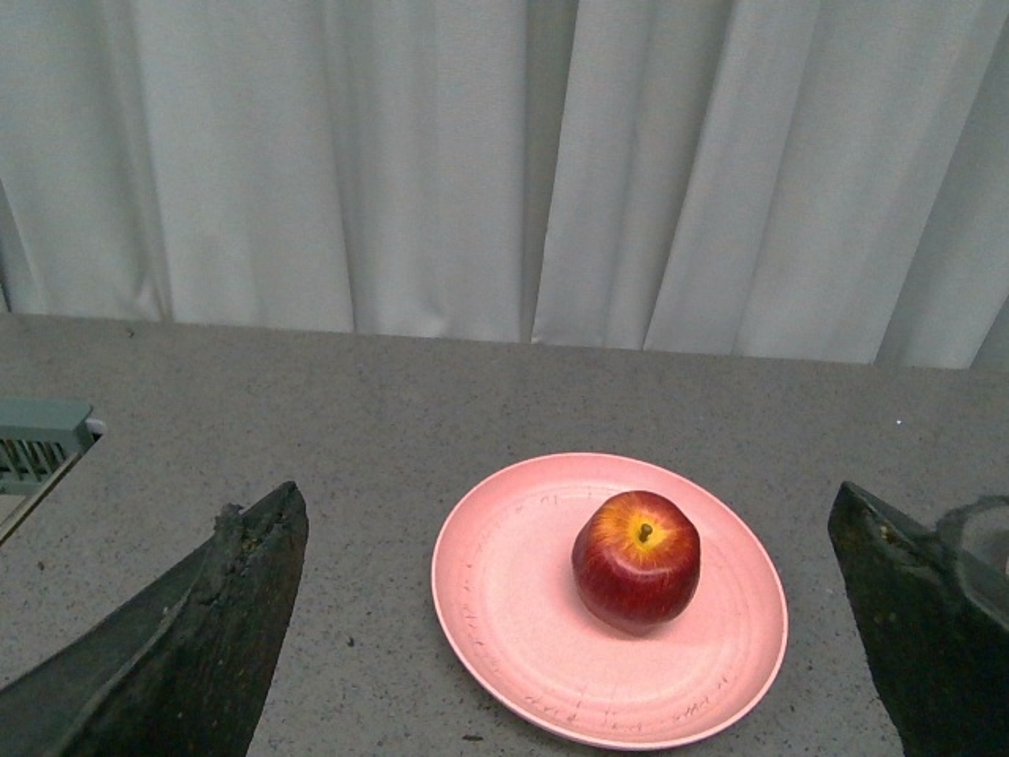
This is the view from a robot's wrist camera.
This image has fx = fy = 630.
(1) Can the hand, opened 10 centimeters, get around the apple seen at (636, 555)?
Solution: yep
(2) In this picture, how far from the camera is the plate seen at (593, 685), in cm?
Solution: 36.8 centimeters
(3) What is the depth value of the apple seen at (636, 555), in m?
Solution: 0.365 meters
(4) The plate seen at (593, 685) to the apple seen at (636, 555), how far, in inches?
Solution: 3.2 inches
